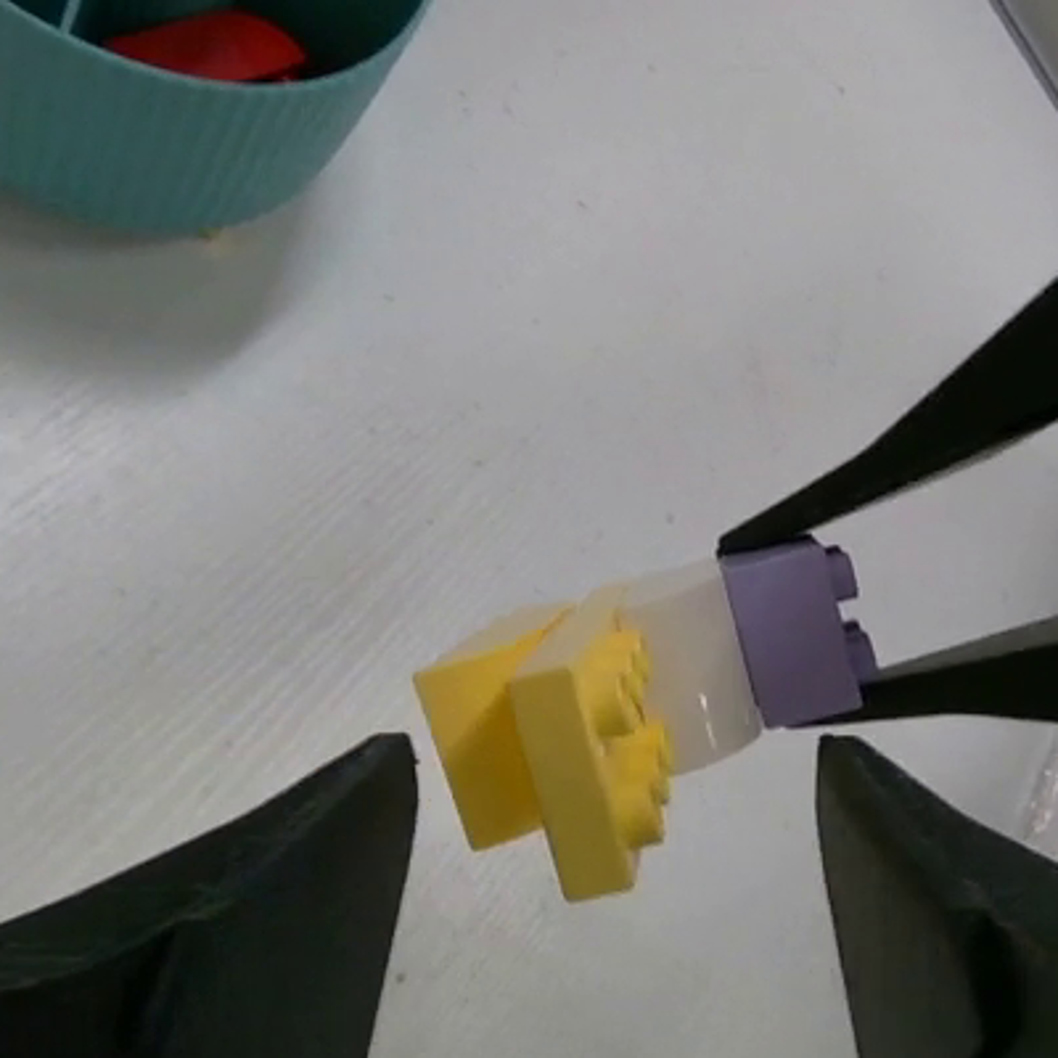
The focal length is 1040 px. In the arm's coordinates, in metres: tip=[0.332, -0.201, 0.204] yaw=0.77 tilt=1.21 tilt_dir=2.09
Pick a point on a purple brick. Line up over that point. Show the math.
Purple brick: pixel (810, 657)
Spot straight below the gripper: (609, 757)
Error right in the image ≈ 0.051 m
Error up in the image ≈ 0.023 m
Image right, in the arm's axes = (cos(yaw), sin(yaw)) = (cos(0.77), sin(0.77)) = (0.718, 0.696)
Image up, in the arm's axes = (-sin(yaw), cos(yaw)) = (-0.696, 0.718)
Move = error right × image right + error up × image up = 0.051 × (0.718, 0.696) + 0.023 × (-0.696, 0.718) = (0.021, 0.052) m
Goal = tip + move = (0.332, -0.201) + (0.021, 0.052) = (0.353, -0.149) m
Distance to move = √(0.021² + 0.052²) = 0.056 m
Lined up before the move (within 0.02 m)? 0.056 ≥ 0.02, so no
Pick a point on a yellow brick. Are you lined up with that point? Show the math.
Yellow brick: pixel (599, 755)
Spot straight below the gripper: (609, 757)
Error right in the image ≈ -0.008 m
Error up in the image ≈ -0.002 m
Image right, in the arm's axes = (cos(yaw), sin(yaw)) = (cos(0.77), sin(0.77)) = (0.718, 0.696)
Image up, in the arm's axes = (-sin(yaw), cos(yaw)) = (-0.696, 0.718)
Move = error right × image right + error up × image up = -0.008 × (0.718, 0.696) + (-0.002) × (-0.696, 0.718) = (-0.004, -0.007) m
Goal = tip + move = (0.332, -0.201) + (-0.004, -0.007) = (0.328, -0.208) m
Distance to move = √((-0.004)² + (-0.007)²) = 0.008 m
Lined up (within 0.02 m)? 0.008 < 0.02, so yes
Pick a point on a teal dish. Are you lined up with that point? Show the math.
Teal dish: pixel (117, 141)
Spot straight below the gripper: (609, 757)
Error right in the image ≈ -0.068 m
Error up in the image ≈ 0.157 m
Image right, in the arm's axes = (cos(yaw), sin(yaw)) = (cos(0.77), sin(0.77)) = (0.718, 0.696)
Image up, in the arm's axes = (-sin(yaw), cos(yaw)) = (-0.696, 0.718)
Move = error right × image right + error up × image up = -0.068 × (0.718, 0.696) + 0.157 × (-0.696, 0.718) = (-0.158, 0.065) m
Goal = tip + move = (0.332, -0.201) + (-0.158, 0.065) = (0.174, -0.136) m
Distance to move = √((-0.158)² + 0.065²) = 0.171 m
Lined up (within 0.02 m)? 0.171 ≥ 0.02, so no
